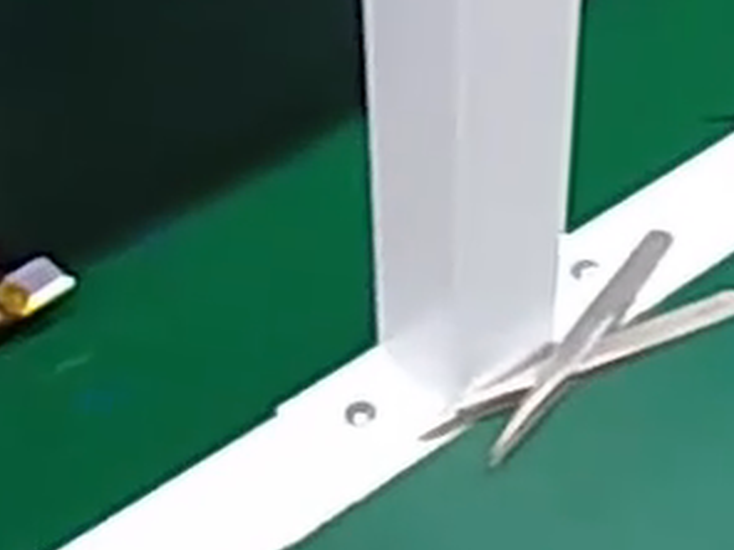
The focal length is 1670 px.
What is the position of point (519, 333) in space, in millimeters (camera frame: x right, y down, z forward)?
(45, 17, 492)

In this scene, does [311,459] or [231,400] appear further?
[231,400]

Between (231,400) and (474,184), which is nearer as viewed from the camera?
(474,184)

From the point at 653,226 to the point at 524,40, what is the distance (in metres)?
0.15

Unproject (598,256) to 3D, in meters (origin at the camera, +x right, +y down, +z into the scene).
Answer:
(0.075, -0.006, 0.543)

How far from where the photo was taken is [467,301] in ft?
1.55

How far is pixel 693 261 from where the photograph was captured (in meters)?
0.54

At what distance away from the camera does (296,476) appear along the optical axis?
48.7 centimetres

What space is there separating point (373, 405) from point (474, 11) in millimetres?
147

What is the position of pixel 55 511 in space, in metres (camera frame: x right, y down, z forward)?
(-0.095, 0.073, 0.509)

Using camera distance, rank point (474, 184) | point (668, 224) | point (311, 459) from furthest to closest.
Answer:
point (668, 224), point (311, 459), point (474, 184)

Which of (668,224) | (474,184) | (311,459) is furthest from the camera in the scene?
(668,224)

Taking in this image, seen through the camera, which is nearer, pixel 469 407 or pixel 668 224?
pixel 469 407

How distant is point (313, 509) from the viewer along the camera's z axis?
1.577 feet

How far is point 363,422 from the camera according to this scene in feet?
1.64

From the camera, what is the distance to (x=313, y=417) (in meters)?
0.50

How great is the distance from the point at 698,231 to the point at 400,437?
0.421ft

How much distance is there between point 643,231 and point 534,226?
0.09 meters

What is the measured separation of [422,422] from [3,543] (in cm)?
12.9

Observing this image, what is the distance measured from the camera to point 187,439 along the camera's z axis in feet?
1.80

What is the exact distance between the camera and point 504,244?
1.518 feet

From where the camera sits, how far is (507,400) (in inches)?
19.50

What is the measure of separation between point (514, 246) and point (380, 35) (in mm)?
73
